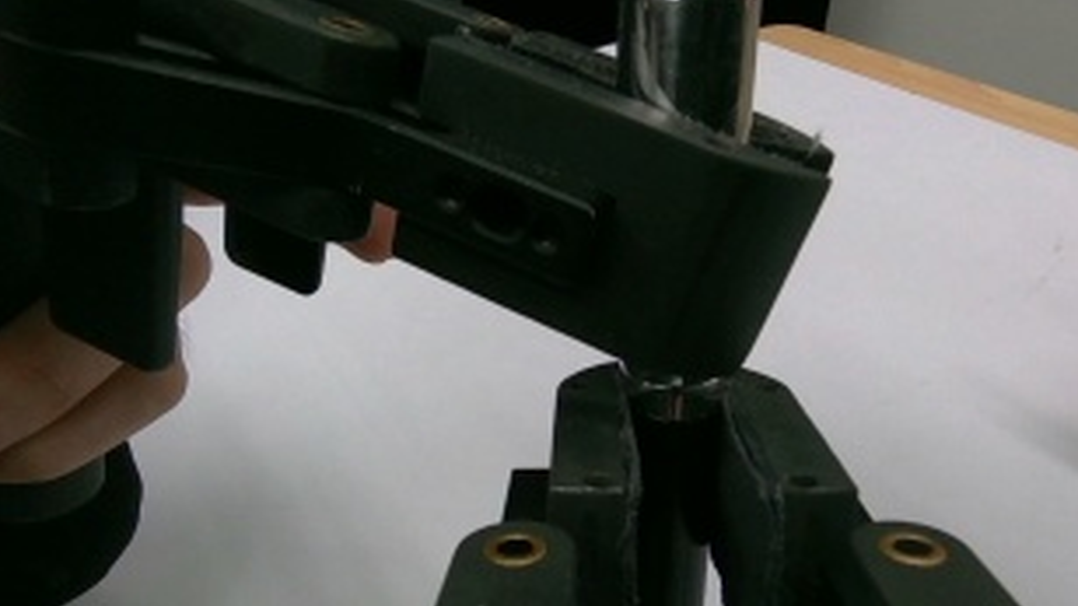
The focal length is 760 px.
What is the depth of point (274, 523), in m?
0.243
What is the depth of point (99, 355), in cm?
12.2
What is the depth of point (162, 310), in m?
0.102
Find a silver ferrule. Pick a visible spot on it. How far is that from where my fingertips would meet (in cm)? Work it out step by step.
Where the fingertips would meet: pixel (660, 425), depth: about 11.2 cm
Silver ferrule: pixel (687, 26), depth: about 7.2 cm
Ahead = object depth - fingertip depth = 7.2 - 11.2 = -4.0 cm
Right of the fingertips: about -0.1 cm
Down from the fingertips: about -4.0 cm
Distance = sqrt(ahead^2 + right^2 + down^2) = sqrt((-4.0)^2 + (-0.1)^2 + (-4.0)^2) = 5.7 cm
